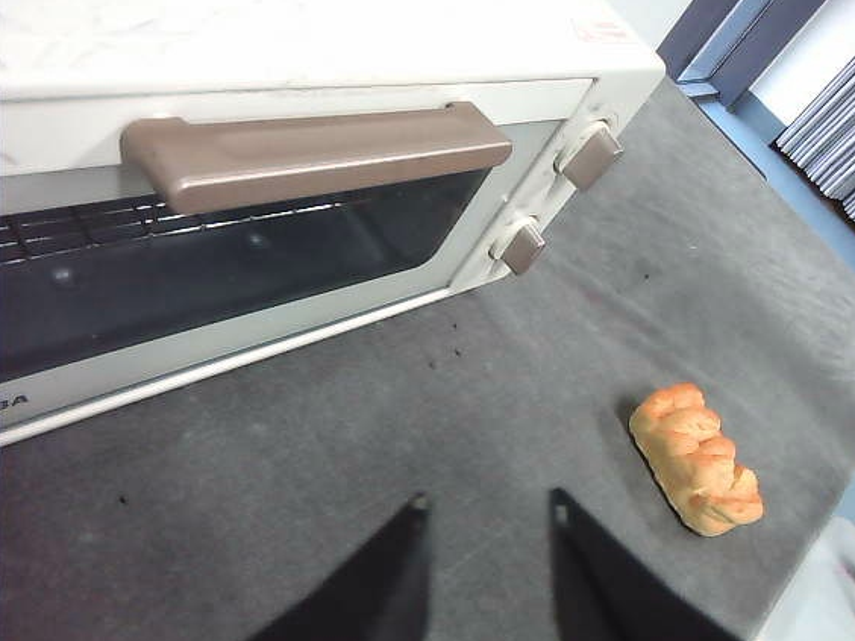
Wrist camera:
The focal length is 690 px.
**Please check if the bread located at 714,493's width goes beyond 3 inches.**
No.

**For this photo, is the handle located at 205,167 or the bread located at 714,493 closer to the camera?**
The handle.

